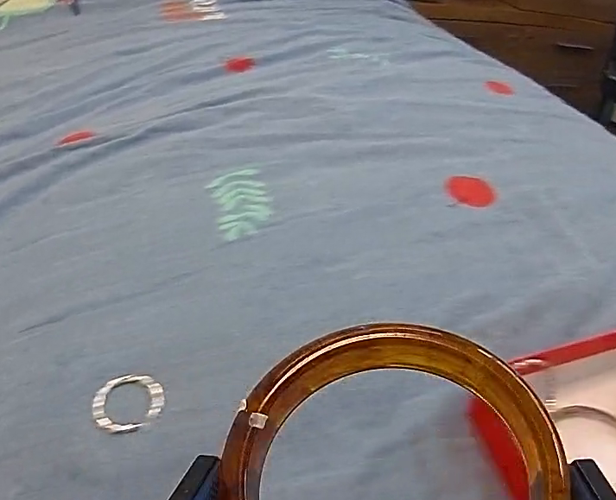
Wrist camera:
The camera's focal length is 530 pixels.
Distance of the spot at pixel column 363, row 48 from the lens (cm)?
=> About 77.5 cm.
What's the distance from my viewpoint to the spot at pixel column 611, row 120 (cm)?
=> Close to 176.2 cm.
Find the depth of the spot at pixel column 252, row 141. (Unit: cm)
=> Approximately 52.9 cm.
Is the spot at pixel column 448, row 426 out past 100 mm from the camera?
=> yes
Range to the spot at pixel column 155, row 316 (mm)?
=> About 339 mm.
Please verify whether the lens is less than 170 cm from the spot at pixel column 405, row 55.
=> yes
